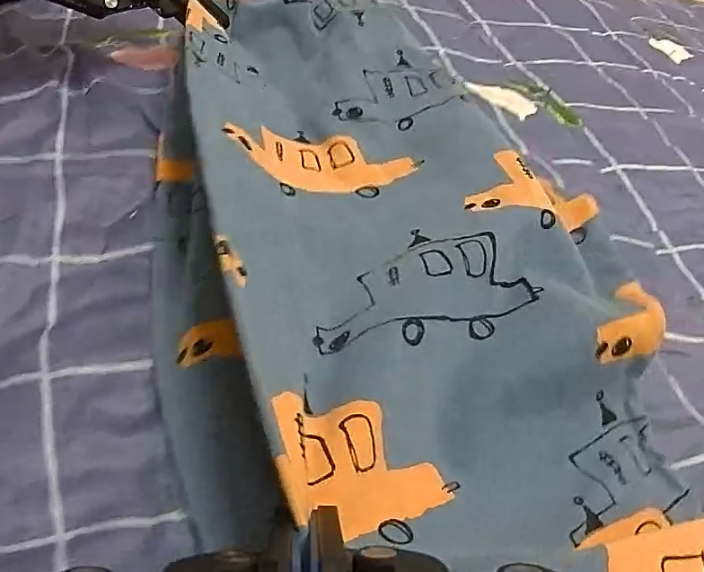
I'm trying to tell which is farther from the camera, the spot at <558, 265> or the spot at <289, 347>.
A. the spot at <289, 347>
B. the spot at <558, 265>
B
I'm trying to tell which is farther from the camera, the spot at <686, 376> or the spot at <253, 411>.
A. the spot at <686, 376>
B. the spot at <253, 411>
A
I'm trying to tell which is farther from the camera, the spot at <431, 197> or the spot at <633, 96>.
A. the spot at <633, 96>
B. the spot at <431, 197>
A
What's the z-distance of the spot at <651, 183> from the camera?
A. 824 mm
B. 385 mm
B
Work out how far the spot at <253, 411> is from the spot at <289, 347>. (Unit: mm)
25 mm.
